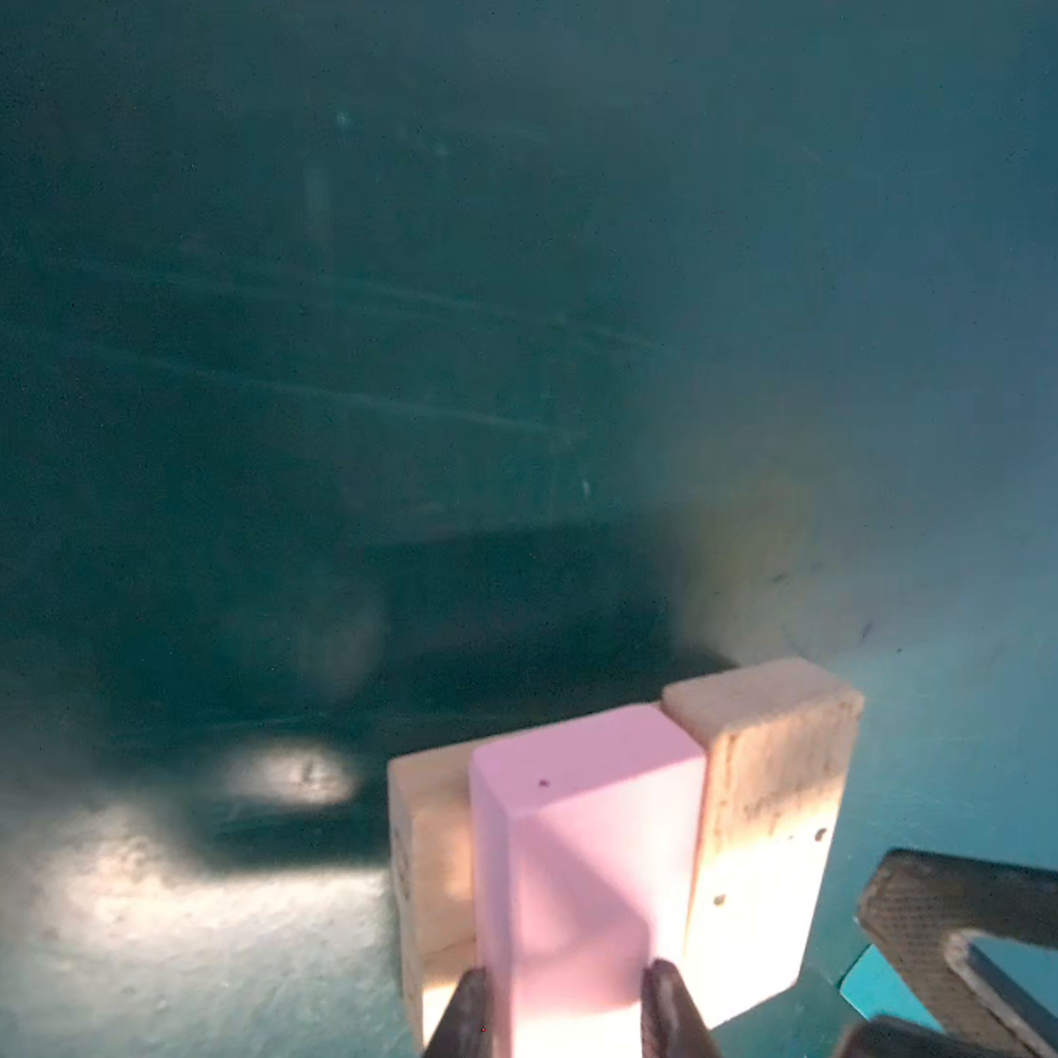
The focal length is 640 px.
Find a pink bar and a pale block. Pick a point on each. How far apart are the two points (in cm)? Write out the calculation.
Pink bar: at (588, 792), depth ~ 7.9 cm
Pale block: at (771, 717), depth ~ 9.2 cm
Offset in the image plane ~ 2.8 cm
Depth offset = 9.2 - 7.9 = 1.3 cm
Straight-line distance = sqrt(offset in the image plane**2 + depth offset**2) = sqrt(2.8**2 + 1.3**2) = 3.1 cm
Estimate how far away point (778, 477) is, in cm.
11.5
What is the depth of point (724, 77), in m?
0.09
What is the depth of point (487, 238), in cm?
7.9
